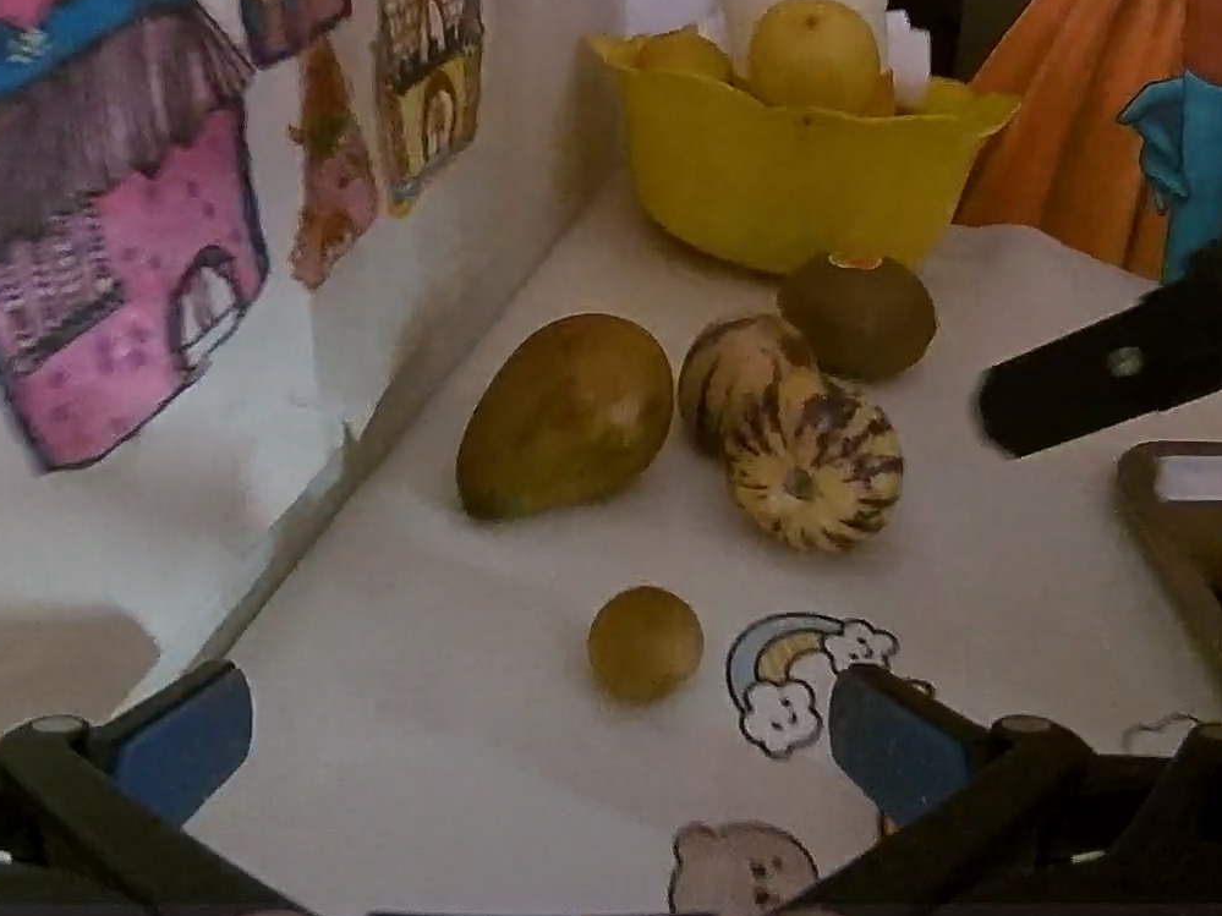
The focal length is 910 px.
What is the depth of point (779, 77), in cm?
32.7
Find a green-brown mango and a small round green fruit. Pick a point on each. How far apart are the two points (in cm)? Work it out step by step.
Green-brown mango: at (566, 417), depth ≈ 24.7 cm
Small round green fruit: at (646, 646), depth ≈ 20.1 cm
Gap across the image ≈ 5.6 cm
Depth gap = 24.7 − 20.1 = 4.6 cm
Straight-line distance = √(gap across the image² + depth gap²) = √(5.6² + 4.6²) = 7.2 cm
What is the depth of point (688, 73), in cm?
35.6
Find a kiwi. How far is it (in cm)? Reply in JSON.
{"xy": [858, 316], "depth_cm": 32.5}
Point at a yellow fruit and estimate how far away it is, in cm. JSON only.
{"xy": [815, 53], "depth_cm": 31.4}
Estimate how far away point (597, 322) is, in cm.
26.5
